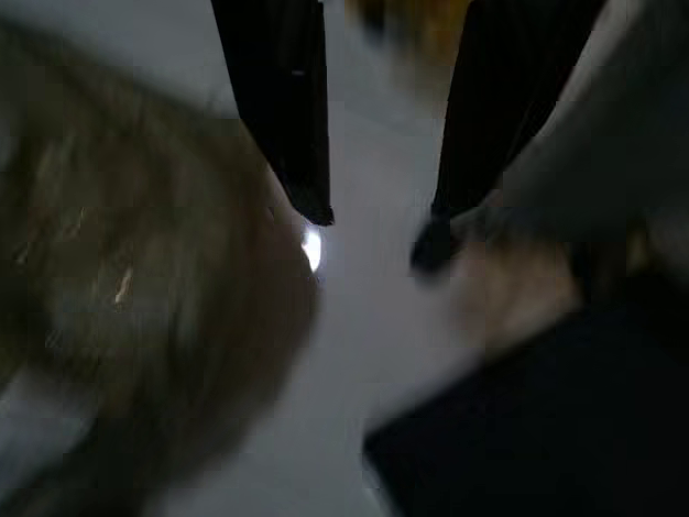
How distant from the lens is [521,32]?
0.212ft

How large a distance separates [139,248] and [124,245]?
0.01 meters

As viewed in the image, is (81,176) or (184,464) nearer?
(81,176)

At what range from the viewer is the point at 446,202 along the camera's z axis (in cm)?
10.7

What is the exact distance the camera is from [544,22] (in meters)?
0.06

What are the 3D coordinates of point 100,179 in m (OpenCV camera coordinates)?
(-0.194, -0.062, 0.343)

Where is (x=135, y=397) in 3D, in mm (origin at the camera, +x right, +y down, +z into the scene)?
(-178, 119, 365)

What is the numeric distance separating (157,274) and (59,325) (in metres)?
0.08

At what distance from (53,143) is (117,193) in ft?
0.18

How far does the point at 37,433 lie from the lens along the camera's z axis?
0.31 metres

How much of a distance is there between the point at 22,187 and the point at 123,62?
0.66m

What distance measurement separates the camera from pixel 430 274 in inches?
28.28

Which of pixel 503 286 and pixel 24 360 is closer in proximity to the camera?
pixel 24 360

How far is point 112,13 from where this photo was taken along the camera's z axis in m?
0.85

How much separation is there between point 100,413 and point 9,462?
0.205 feet

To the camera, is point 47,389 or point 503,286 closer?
point 47,389

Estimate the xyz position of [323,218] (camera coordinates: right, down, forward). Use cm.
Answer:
(-0.6, -1.0, 11.2)

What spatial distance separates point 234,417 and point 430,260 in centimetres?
43.7

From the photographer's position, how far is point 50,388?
313 mm

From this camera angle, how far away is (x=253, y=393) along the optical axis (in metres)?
0.75

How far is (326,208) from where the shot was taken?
0.343 ft
